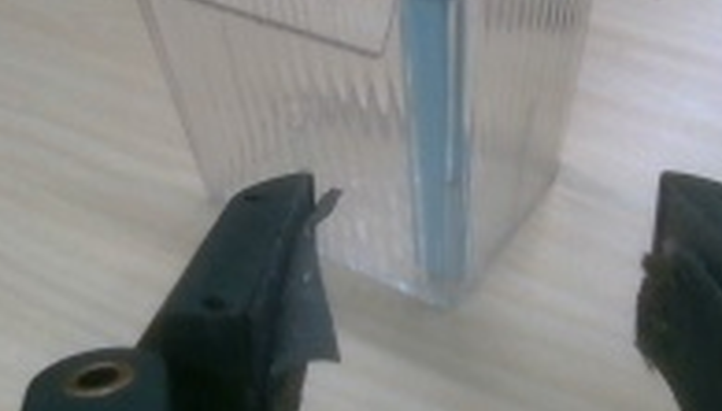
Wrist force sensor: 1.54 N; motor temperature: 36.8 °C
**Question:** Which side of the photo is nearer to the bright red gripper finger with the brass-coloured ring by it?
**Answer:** The finger near the brass-coloured ring is on the left, but it is dark, not bright red.

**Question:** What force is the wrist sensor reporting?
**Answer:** The wrist sensor is reporting a force of 1.54 N.

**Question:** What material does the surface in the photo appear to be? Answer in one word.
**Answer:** Wood

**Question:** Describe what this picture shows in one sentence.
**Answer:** Two dark gripper fingers are in front of a clear, ribbed plastic container with a blue vertical strip, standing on a pale wood-look surface.

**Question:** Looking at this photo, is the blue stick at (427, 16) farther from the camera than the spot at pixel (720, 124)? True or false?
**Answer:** false

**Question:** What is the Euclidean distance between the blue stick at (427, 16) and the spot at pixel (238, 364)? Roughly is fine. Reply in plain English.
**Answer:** It's about 107 millimeters.

